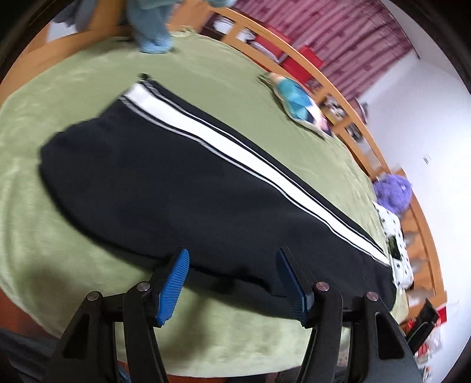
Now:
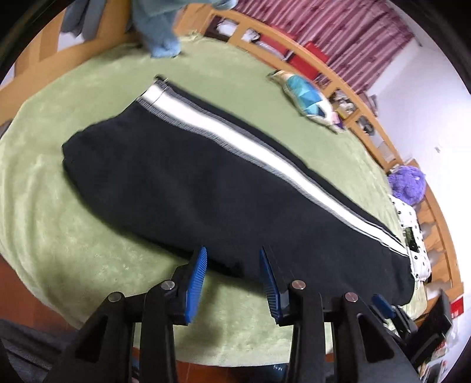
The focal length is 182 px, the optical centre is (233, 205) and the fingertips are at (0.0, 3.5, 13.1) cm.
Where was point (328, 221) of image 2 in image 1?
[315, 228]
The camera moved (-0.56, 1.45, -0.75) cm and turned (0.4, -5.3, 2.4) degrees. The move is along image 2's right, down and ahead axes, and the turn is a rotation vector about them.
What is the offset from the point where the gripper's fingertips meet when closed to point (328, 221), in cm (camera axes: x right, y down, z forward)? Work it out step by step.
Same point in image 1: (315, 228)
Lens distortion: too large to triangulate
Estimated depth ≈ 27.7 cm
Right of the camera ≈ 16.2 cm
Down from the camera ≈ 2.7 cm
From the fingertips = (right, down, depth) − fingertips = (16.2, 2.7, 27.7) − (0.0, 3.5, 13.1) = (16.2, -0.8, 14.6) cm
Would the fingertips close on that exact spot? no
